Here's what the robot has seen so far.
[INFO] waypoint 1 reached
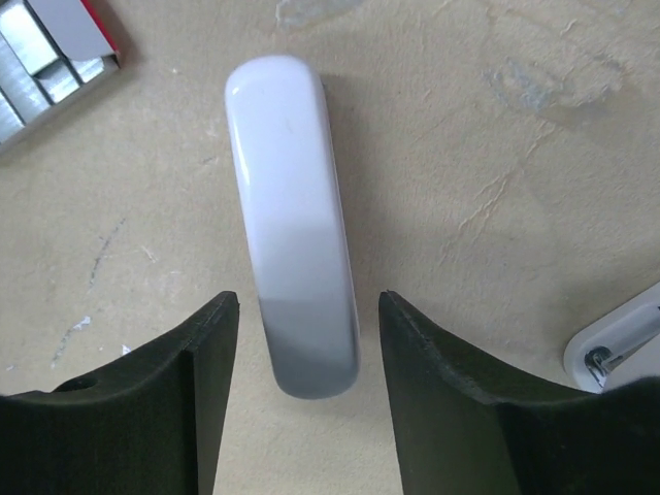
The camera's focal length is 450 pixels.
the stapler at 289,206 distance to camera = 12.8cm.
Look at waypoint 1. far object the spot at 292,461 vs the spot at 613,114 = The spot at 292,461.
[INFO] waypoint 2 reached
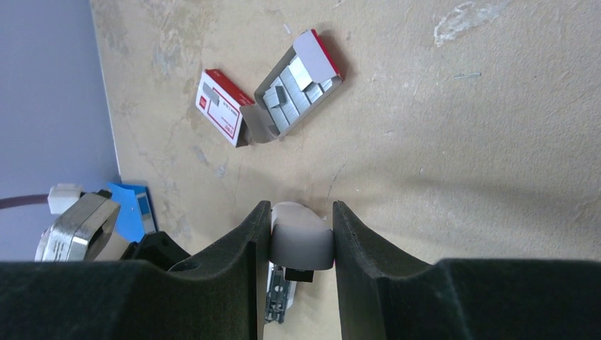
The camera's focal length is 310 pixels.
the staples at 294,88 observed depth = 21.5cm.
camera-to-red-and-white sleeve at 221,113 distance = 26.4cm.
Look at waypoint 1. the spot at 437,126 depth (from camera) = 16.1cm.
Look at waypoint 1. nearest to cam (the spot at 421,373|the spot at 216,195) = The spot at 421,373.
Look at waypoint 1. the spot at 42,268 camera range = 17.5cm.
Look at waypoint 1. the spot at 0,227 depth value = 17.1cm.
